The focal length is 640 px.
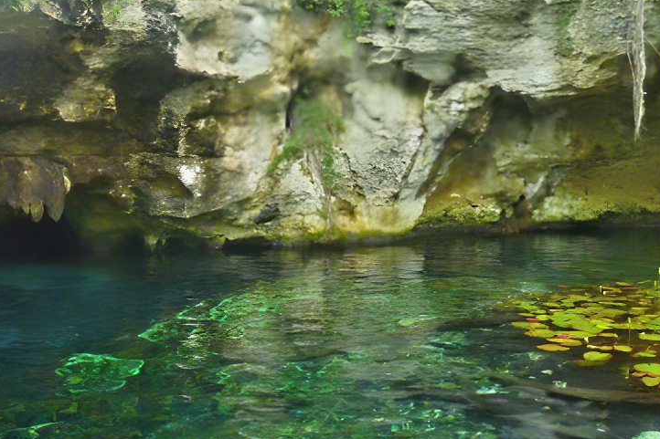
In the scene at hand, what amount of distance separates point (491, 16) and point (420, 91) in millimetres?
1831

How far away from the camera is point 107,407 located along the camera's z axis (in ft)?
13.5

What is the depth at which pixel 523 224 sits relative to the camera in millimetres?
12957

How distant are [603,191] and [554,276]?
21.7 ft

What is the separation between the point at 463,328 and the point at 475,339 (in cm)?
37

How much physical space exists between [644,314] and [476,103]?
6.20 m

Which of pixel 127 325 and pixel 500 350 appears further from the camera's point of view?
pixel 127 325

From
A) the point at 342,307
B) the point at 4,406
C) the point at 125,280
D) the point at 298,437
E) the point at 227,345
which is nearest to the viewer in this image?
the point at 298,437

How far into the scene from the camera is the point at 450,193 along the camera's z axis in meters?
12.5

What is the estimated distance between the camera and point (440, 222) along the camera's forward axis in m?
12.4

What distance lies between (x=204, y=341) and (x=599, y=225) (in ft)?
34.1

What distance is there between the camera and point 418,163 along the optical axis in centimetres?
1141

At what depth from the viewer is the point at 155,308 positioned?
683 cm

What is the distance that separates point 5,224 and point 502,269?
887 centimetres

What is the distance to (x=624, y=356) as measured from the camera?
15.1 feet

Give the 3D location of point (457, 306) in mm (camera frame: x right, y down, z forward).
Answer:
(1265, 838, 6377)

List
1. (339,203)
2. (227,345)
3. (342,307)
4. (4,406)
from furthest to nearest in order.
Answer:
(339,203)
(342,307)
(227,345)
(4,406)

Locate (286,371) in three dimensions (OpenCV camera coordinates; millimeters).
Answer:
(-289, 1045, 4691)

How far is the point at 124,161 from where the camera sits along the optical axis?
1016 centimetres

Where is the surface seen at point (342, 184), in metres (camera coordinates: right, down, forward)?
(0.24, -0.64, 11.45)

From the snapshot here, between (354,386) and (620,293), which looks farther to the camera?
(620,293)

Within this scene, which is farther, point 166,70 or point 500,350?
point 166,70

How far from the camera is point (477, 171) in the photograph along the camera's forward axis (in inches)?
492
